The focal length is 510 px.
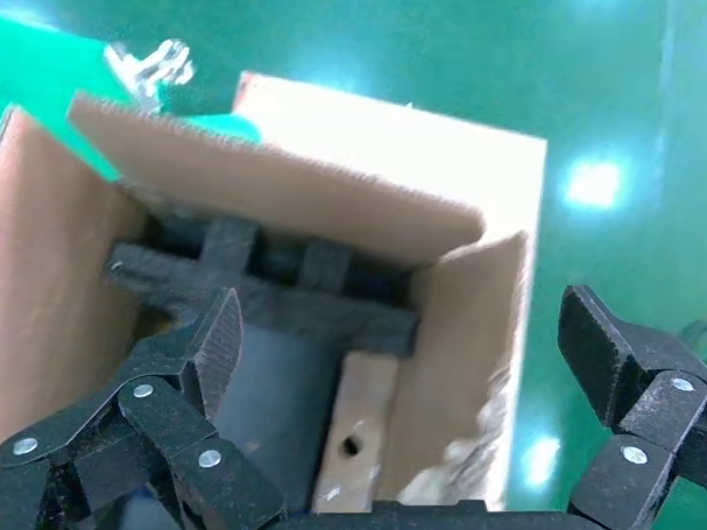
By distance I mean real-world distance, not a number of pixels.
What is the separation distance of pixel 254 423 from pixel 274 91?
0.296 metres

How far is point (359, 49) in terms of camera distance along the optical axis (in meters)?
0.486

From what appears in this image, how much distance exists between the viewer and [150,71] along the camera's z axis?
1.498 ft

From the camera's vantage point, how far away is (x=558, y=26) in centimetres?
51.9

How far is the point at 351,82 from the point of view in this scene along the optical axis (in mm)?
483

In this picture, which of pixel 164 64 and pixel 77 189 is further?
pixel 164 64

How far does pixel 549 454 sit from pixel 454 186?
278mm

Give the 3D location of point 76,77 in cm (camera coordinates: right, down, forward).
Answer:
(-24.0, -16.3, 44.7)

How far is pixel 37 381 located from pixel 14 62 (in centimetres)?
28.5

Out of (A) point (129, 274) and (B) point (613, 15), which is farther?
(B) point (613, 15)

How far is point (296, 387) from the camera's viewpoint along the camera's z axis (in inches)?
17.88

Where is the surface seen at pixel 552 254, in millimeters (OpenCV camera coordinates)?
(198, -10, 499)

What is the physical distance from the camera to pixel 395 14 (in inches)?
19.43

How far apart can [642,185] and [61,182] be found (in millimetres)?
523

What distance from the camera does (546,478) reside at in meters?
0.488

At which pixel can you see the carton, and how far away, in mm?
(36, 325), 314 mm

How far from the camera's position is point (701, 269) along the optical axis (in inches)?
20.61
